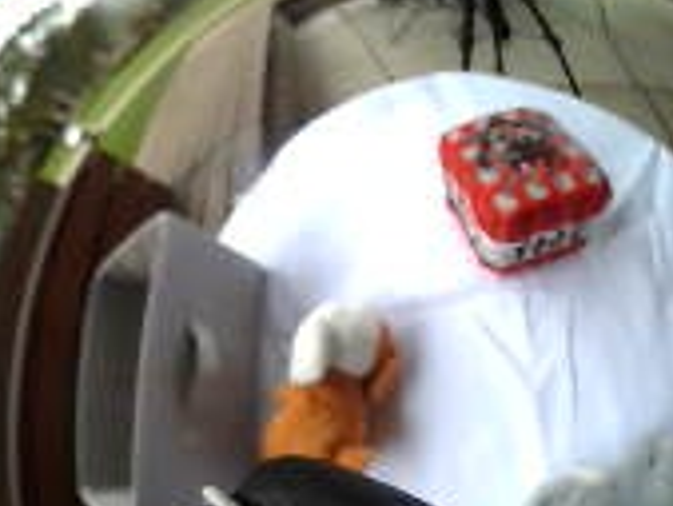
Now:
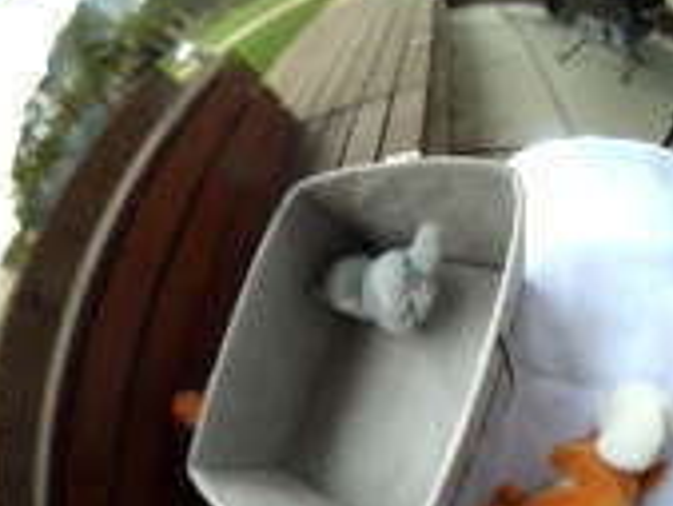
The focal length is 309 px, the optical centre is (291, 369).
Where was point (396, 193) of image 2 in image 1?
[139, 252]
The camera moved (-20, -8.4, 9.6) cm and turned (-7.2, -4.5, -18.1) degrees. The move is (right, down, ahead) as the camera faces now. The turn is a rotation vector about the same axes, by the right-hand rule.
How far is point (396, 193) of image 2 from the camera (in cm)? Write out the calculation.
Match in image 1: (139, 252)
Lens distortion: too large to triangulate
Depth ≈ 25.0 cm
